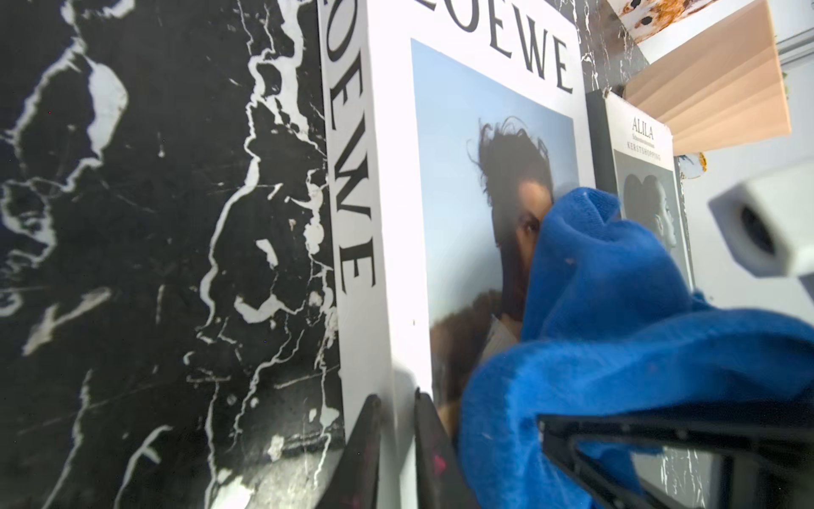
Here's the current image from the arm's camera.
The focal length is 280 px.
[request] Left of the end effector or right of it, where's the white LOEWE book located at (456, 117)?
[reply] Right.
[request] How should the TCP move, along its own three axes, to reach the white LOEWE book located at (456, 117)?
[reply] 26mm right, 79mm up, 81mm forward.
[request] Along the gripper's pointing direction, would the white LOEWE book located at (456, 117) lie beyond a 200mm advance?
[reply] No.
